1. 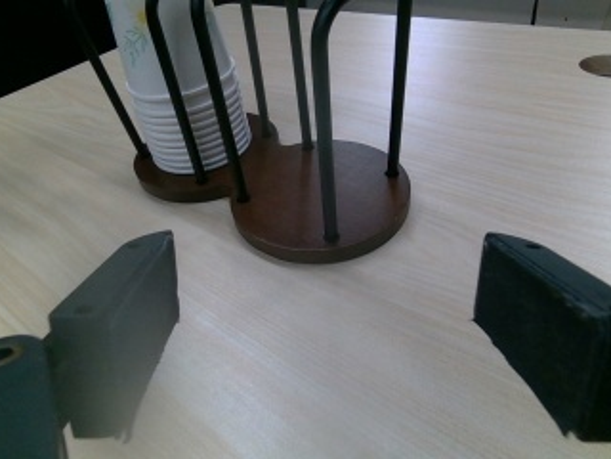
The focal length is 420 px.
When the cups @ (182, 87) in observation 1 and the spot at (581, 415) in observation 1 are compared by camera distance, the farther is the cups @ (182, 87) in observation 1.
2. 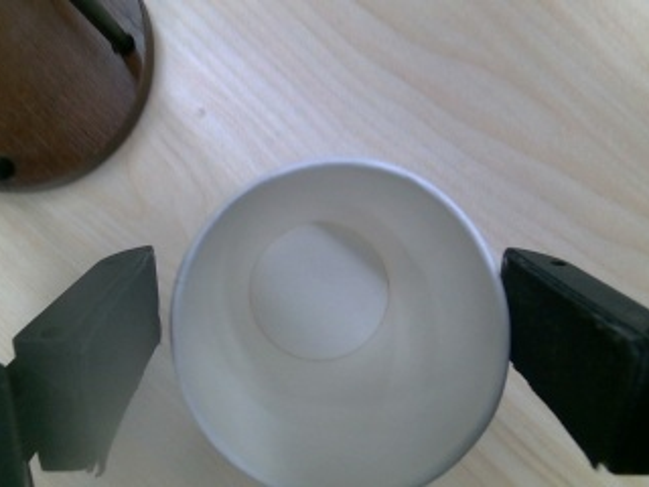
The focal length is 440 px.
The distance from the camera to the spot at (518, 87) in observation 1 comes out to 13.4 inches.
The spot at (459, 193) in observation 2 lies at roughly 7.0 inches from the camera.
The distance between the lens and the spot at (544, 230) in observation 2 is 7.0 inches.
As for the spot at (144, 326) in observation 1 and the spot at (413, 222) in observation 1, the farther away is the spot at (413, 222) in observation 1.
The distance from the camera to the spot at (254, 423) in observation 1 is 6.3 inches.
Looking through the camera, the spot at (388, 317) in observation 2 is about 6.7 inches away.
